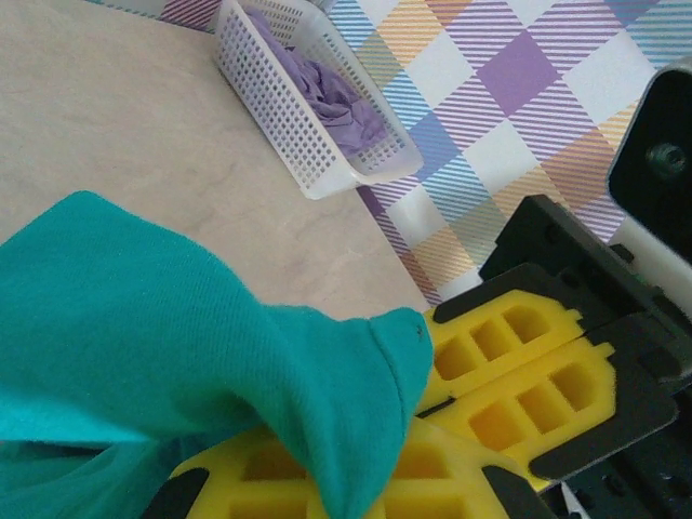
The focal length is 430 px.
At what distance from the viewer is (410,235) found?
2.593 ft

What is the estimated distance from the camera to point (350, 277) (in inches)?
23.72

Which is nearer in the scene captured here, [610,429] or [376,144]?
[610,429]

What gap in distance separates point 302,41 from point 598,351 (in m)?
0.780

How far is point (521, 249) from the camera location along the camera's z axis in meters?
0.149

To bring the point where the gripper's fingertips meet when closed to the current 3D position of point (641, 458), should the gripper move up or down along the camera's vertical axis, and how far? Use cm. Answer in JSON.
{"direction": "down", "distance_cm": 2.4}

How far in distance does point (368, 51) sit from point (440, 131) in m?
0.197

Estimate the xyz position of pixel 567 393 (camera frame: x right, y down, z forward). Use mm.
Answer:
(59, 34, 109)

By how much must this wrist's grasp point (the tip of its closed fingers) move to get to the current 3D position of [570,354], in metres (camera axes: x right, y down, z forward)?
(0.058, -0.011, 0.015)

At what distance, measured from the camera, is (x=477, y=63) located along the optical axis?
25.99 inches

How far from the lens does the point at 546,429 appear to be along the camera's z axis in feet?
0.337

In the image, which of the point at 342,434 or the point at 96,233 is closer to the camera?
the point at 342,434

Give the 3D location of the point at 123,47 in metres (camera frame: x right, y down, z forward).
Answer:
(-0.266, -0.264, 0.518)

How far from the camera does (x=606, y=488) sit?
13.4 centimetres

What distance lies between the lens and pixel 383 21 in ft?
2.367

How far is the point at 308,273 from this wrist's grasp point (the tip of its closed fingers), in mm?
454

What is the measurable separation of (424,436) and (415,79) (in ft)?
2.417

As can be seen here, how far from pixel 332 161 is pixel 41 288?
487 millimetres

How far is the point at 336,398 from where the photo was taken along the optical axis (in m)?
0.063

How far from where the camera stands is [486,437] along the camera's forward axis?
107 millimetres

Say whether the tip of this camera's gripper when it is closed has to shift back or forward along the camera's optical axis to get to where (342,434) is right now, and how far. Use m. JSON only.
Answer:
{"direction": "back", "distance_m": 0.033}

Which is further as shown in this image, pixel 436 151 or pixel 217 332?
pixel 436 151

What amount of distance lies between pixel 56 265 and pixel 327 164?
19.41 inches

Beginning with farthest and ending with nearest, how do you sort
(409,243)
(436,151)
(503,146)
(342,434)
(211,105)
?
(409,243) > (436,151) > (503,146) > (211,105) > (342,434)

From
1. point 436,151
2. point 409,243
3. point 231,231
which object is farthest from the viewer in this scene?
point 409,243

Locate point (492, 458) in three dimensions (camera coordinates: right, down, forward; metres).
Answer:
(0.023, 0.030, 0.065)

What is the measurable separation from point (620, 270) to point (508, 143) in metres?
0.598
